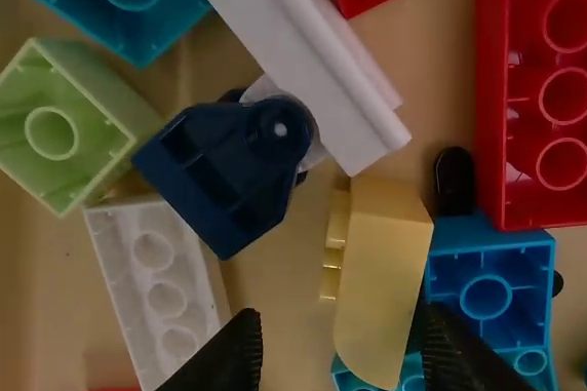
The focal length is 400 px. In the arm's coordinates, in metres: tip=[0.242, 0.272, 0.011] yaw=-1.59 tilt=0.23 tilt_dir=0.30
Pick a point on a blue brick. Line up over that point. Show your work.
Blue brick: pixel (487, 292)
Where the gripper would land: (342, 304)
Error right in the picture ≈ 0.041 m
Error up in the picture ≈ 0.000 m
Picture right, in the arm's axes = (cos(yaw), sin(yaw)) = (cos(-1.59), sin(-1.59)) = (-0.019, -1.000)
Picture up, in the arm's axes = (-sin(yaw), cos(yaw)) = (1.000, -0.019)
Move = error right × picture right + error up × picture up = 0.041 × (-0.019, -1.000) + 0.000 × (1.000, -0.019) = (-0.001, -0.041) m
New position = tip + move = (0.242, 0.272) + (-0.001, -0.041) = (0.241, 0.231) m
Length of the move = √((-0.001)² + (-0.041)²) = 0.041 m
Lined up to begin with (within 0.02 m)? 0.041 ≥ 0.02, so no
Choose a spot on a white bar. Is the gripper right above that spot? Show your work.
White bar: pixel (298, 46)
Where the gripper would land: (342, 304)
Error right in the picture ≈ -0.007 m
Error up in the picture ≈ 0.064 m
Picture right, in the arm's axes = (cos(yaw), sin(yaw)) = (cos(-1.59), sin(-1.59)) = (-0.019, -1.000)
Picture up, in the arm's axes = (-sin(yaw), cos(yaw)) = (1.000, -0.019)
Move = error right × picture right + error up × picture up = -0.007 × (-0.019, -1.000) + 0.064 × (1.000, -0.019) = (0.064, 0.006) m
New position = tip + move = (0.242, 0.272) + (0.064, 0.006) = (0.306, 0.278) m
Length of the move = √(0.064² + 0.006²) = 0.064 m
Lined up (within 0.02 m)? 0.064 ≥ 0.02, so no
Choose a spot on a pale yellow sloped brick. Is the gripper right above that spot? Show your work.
Pale yellow sloped brick: pixel (386, 265)
Where the gripper would land: (342, 304)
Error right in the picture ≈ 0.012 m
Error up in the picture ≈ 0.012 m
Picture right, in the arm's axes = (cos(yaw), sin(yaw)) = (cos(-1.59), sin(-1.59)) = (-0.019, -1.000)
Picture up, in the arm's axes = (-sin(yaw), cos(yaw)) = (1.000, -0.019)
Move = error right × picture right + error up × picture up = 0.012 × (-0.019, -1.000) + 0.012 × (1.000, -0.019) = (0.012, -0.012) m
New position = tip + move = (0.242, 0.272) + (0.012, -0.012) = (0.254, 0.260) m
Length of the move = √(0.012² + (-0.012)²) = 0.017 m
Lined up (within 0.02 m)? 0.017 < 0.02, so yes
